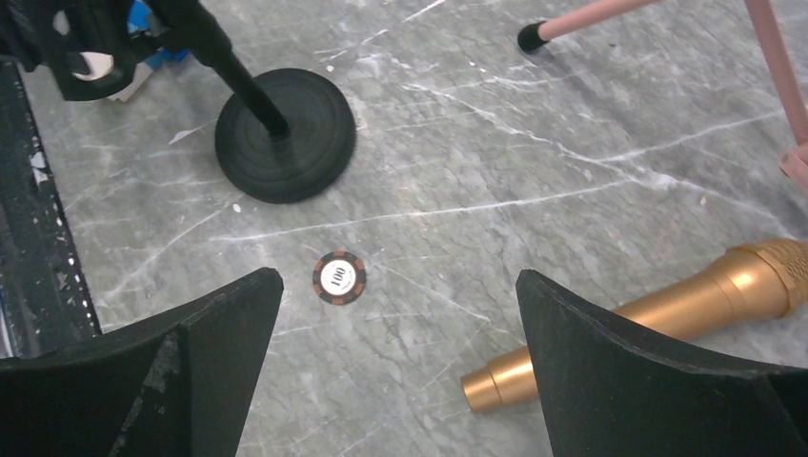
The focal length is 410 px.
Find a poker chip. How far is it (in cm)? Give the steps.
Position in the image: (340, 278)
Edge pixels: (339, 250), (339, 305)
Size in pixels = 305 - 250 = 55 px
True size ≈ 4.0 cm
Depth = focal length · true size / size in pixels = 410 · 4.0 / 55 = 29.8 cm
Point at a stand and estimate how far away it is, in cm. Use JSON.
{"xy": [539, 32], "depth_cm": 31.7}
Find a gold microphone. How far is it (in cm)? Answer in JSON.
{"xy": [750, 288], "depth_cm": 24.8}
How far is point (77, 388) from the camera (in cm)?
6.1
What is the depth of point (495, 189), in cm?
31.8
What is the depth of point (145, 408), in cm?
7.6
